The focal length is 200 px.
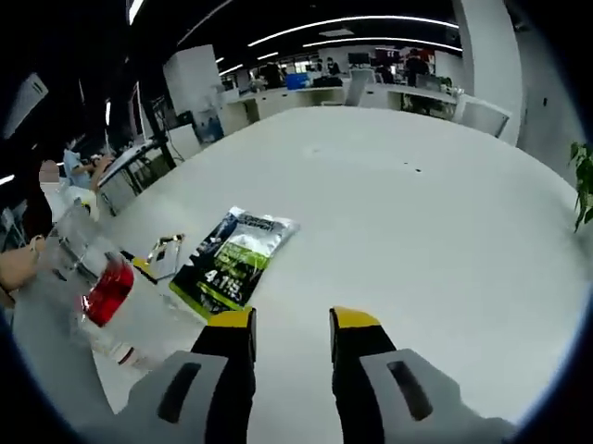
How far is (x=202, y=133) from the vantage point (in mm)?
3454

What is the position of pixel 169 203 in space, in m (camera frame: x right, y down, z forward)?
(-0.288, -0.044, 0.388)

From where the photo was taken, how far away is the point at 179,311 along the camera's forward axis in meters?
0.181

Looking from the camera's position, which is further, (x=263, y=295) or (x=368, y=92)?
(x=368, y=92)

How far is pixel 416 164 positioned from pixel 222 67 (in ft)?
19.389

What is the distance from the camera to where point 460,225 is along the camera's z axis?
7.46 inches

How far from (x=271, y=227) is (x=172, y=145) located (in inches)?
79.14

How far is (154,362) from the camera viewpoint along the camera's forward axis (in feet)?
0.432

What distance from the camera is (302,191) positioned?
1.014ft

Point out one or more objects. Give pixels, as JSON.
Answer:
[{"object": "red-banded bottle", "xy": [107, 291]}]

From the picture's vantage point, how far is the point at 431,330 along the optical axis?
11.8cm

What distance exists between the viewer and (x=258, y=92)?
3374mm

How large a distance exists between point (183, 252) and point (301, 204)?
0.615 ft

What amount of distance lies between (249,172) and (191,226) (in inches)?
6.77

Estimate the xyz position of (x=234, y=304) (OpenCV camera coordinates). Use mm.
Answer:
(-59, 82, 179)

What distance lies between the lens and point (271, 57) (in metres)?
4.081

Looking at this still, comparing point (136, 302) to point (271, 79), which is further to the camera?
point (271, 79)

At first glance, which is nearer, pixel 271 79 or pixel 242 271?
pixel 242 271
